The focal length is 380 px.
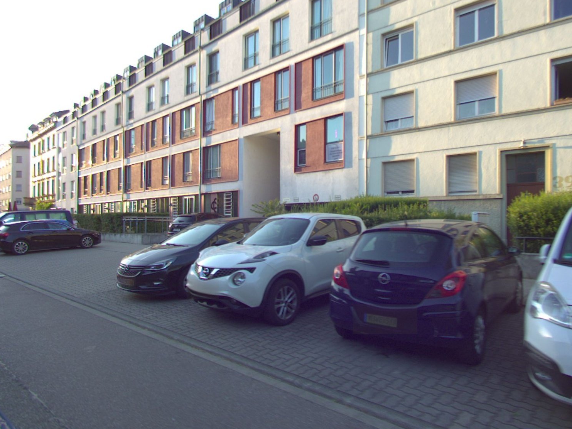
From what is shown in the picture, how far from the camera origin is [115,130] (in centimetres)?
4135

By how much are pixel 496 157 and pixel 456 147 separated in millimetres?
1626

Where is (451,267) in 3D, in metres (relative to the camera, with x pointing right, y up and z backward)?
(1.67, -0.52, -3.86)

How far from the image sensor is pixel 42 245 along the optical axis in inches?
678

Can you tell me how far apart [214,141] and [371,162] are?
536 inches

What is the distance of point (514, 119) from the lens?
1464 centimetres

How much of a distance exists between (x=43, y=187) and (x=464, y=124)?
66.7 m

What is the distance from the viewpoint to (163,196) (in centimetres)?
3359

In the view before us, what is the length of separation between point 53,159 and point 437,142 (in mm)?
60109

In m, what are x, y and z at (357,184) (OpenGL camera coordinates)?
(3.58, 1.43, -19.14)

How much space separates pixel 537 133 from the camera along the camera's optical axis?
1410 centimetres

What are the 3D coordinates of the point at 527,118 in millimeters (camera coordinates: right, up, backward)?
(9059, 3484, -14316)

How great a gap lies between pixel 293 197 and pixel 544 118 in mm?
12578

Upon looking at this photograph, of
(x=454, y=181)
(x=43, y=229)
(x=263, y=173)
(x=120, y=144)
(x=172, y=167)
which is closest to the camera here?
(x=454, y=181)

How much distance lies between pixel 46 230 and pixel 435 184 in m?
17.4

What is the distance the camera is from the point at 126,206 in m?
39.4

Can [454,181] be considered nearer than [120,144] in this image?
Yes

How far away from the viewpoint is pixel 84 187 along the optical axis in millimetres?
48710

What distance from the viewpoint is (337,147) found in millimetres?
20237

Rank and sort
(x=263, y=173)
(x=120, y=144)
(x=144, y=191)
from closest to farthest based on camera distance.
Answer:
(x=263, y=173), (x=144, y=191), (x=120, y=144)

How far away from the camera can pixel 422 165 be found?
17.0 m

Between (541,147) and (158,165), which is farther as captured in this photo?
(158,165)

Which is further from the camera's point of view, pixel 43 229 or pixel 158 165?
pixel 158 165
